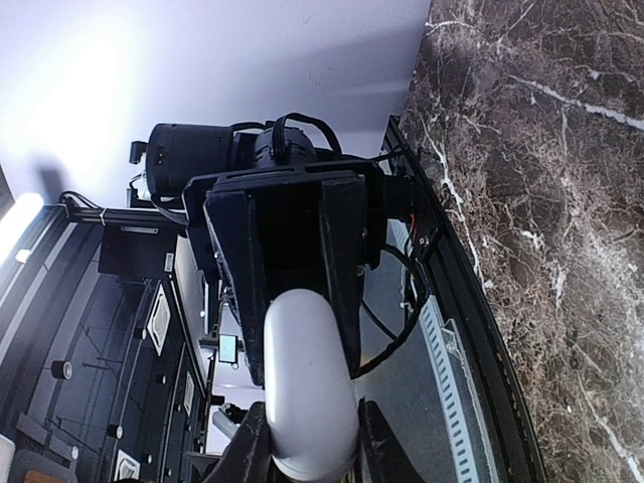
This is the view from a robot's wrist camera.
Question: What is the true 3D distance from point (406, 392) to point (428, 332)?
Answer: 10.8 centimeters

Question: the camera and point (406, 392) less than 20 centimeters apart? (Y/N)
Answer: N

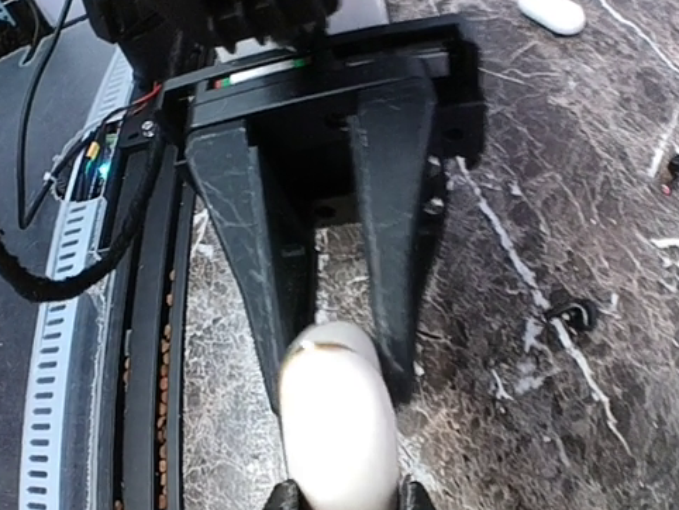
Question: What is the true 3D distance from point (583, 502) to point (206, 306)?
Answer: 24.4 centimeters

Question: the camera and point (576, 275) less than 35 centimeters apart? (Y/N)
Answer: Y

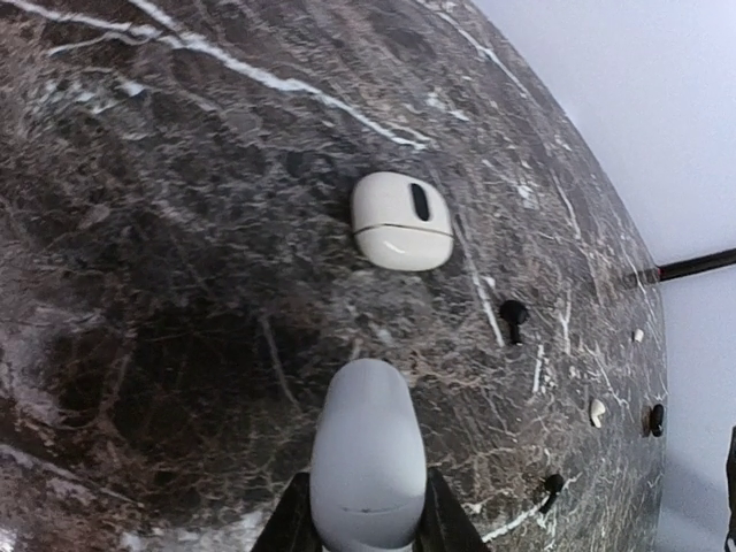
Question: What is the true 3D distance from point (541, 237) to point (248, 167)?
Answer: 25.2 centimeters

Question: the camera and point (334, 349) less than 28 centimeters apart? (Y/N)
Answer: Y

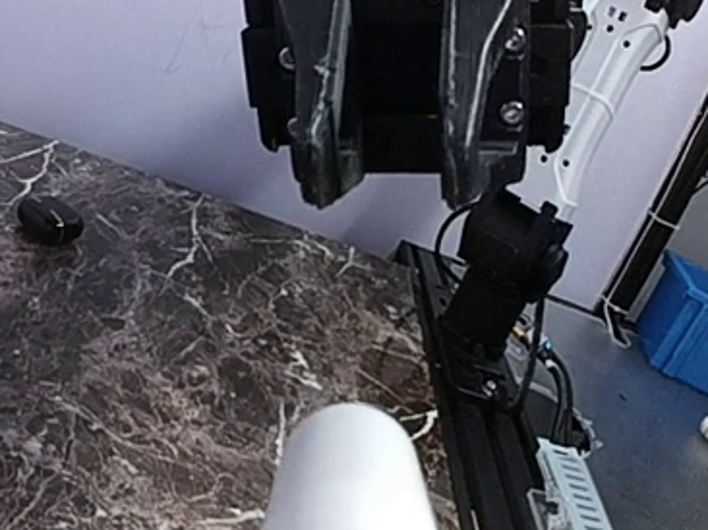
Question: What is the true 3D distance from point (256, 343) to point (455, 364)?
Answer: 17.1 centimeters

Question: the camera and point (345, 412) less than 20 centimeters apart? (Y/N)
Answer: Y

